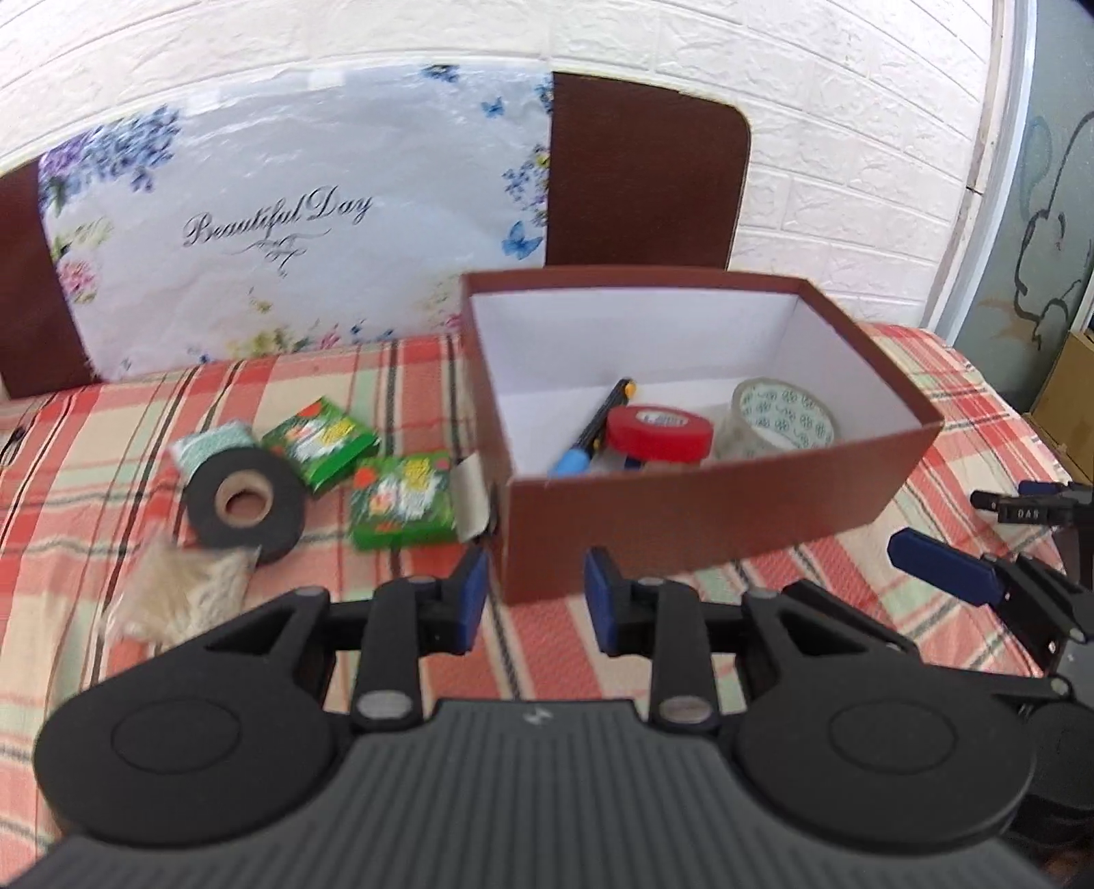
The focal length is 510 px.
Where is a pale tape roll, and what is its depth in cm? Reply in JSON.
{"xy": [772, 415], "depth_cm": 36.4}
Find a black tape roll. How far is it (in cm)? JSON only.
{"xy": [237, 470], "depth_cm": 27.2}
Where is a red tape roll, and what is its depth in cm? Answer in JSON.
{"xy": [647, 433], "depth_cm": 31.2}
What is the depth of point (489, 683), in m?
0.23
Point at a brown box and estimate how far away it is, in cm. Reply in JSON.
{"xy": [548, 338], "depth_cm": 35.9}
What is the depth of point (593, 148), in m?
0.39
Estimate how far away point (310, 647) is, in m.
0.07
